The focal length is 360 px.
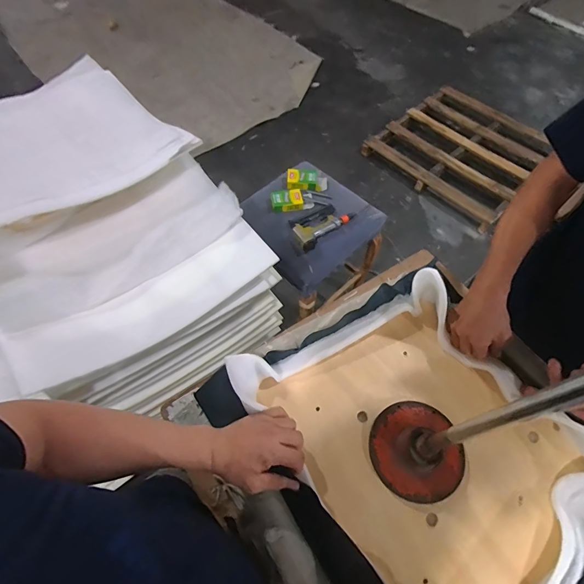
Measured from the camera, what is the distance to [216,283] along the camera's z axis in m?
0.866

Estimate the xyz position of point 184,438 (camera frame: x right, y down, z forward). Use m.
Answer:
(-0.141, 0.191, 0.472)

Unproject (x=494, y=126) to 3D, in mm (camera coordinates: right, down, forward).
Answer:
(1350, -1101, 2399)

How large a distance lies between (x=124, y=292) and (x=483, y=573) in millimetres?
835

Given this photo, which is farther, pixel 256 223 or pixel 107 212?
pixel 256 223

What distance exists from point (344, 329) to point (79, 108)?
0.963 metres

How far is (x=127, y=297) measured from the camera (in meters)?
0.835

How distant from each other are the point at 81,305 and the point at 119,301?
0.248 ft

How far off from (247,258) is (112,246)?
35.1 centimetres

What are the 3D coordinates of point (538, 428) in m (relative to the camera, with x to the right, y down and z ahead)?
(0.415, 0.229, 0.606)

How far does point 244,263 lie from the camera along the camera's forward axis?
88.4 centimetres

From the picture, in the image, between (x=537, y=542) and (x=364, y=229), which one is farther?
(x=364, y=229)

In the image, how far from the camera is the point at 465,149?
8.183 feet

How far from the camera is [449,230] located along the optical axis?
2158 millimetres

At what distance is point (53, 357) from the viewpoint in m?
0.706

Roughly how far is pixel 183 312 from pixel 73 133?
0.593 meters

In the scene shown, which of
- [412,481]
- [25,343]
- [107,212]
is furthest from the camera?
[107,212]

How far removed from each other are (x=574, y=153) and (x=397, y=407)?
1.606ft

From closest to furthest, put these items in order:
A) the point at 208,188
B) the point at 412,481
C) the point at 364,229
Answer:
the point at 412,481
the point at 208,188
the point at 364,229

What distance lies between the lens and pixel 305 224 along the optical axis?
1309 millimetres

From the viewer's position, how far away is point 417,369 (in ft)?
2.126

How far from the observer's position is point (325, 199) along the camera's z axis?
1.353 meters

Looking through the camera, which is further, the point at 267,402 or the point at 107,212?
the point at 107,212
